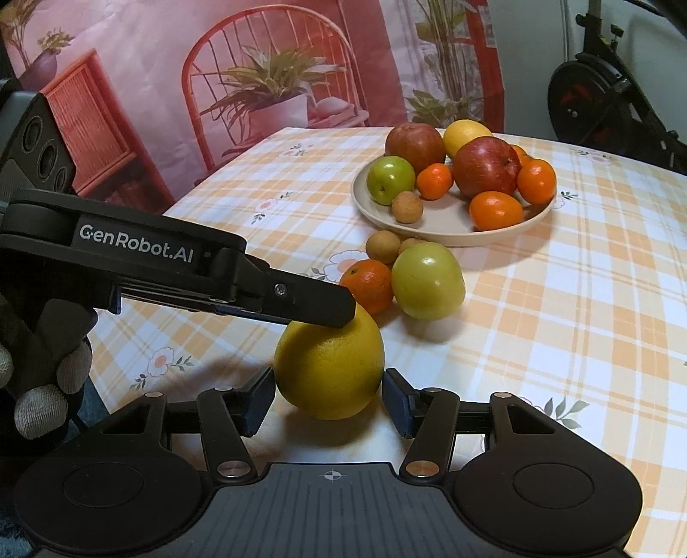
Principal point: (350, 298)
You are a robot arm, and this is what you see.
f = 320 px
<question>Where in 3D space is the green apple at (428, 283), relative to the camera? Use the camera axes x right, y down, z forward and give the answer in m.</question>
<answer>(0.055, -0.009, 0.172)</answer>
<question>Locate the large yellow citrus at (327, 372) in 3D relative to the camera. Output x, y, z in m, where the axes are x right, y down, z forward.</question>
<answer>(-0.001, 0.029, 0.124)</answer>
